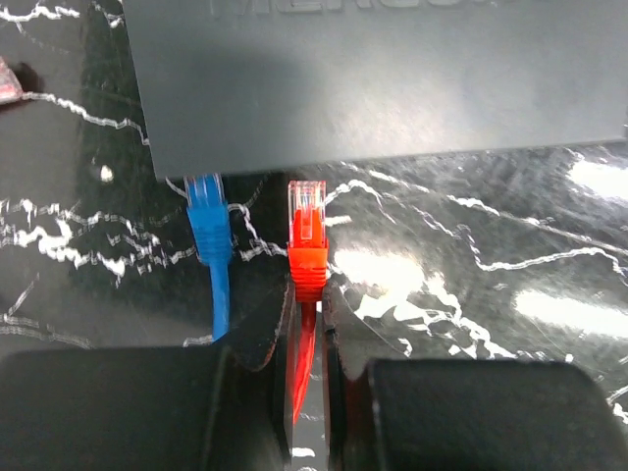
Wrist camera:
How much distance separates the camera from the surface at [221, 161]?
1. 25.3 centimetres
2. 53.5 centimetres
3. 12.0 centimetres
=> 3
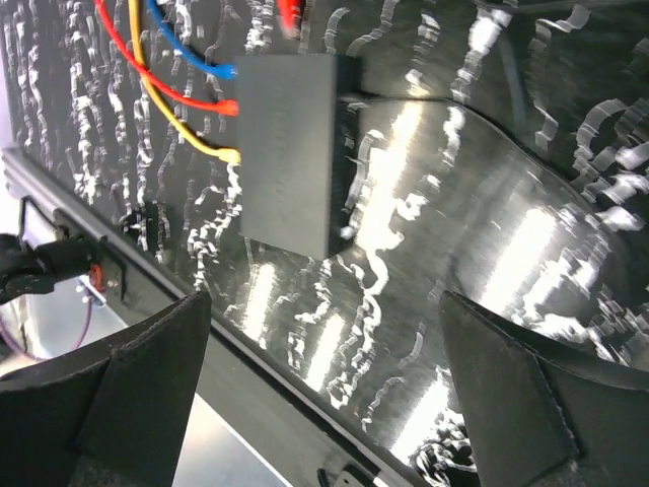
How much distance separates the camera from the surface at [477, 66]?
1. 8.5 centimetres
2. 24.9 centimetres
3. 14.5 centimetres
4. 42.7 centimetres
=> 2
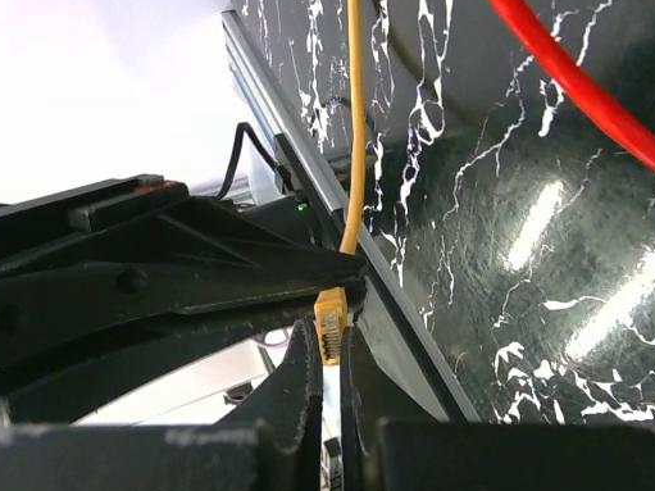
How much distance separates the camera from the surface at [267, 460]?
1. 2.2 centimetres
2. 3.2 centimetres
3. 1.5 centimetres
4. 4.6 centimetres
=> 4
